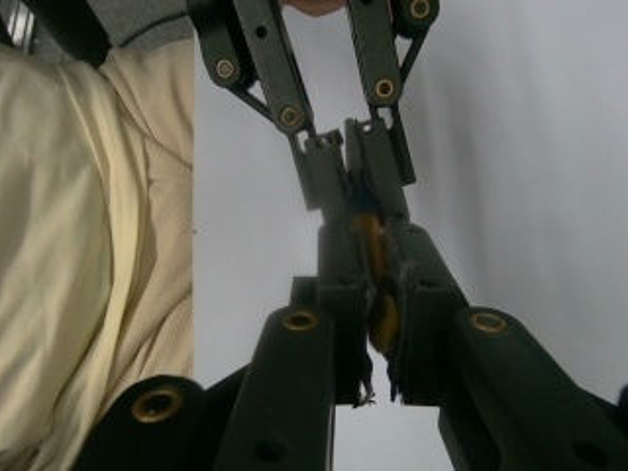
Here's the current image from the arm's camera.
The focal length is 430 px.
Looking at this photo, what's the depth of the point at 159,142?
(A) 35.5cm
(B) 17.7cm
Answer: (A)
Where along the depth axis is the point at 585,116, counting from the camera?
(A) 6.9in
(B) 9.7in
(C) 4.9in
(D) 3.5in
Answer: (B)
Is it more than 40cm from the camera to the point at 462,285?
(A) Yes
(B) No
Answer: (B)
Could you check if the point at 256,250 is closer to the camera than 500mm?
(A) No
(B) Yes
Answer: (B)
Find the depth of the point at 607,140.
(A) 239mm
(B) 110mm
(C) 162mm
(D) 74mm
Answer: (A)
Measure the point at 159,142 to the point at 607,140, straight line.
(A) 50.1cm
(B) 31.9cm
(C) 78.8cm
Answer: (B)
